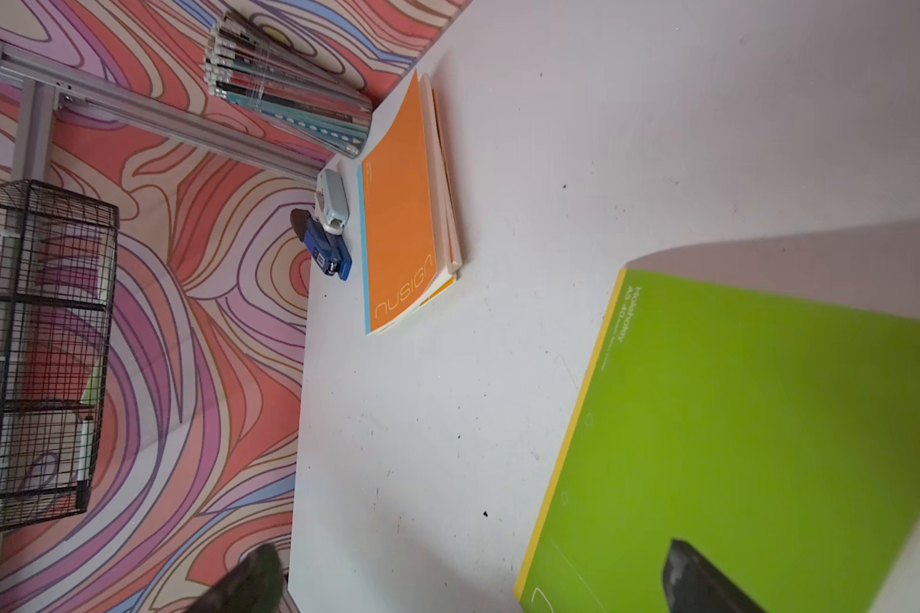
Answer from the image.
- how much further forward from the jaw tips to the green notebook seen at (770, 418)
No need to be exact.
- Still 7 centimetres.
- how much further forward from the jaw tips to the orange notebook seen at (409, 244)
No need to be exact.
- Still 33 centimetres.
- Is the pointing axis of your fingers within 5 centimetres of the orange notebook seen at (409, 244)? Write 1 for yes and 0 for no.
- 0
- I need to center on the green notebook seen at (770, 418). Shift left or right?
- right
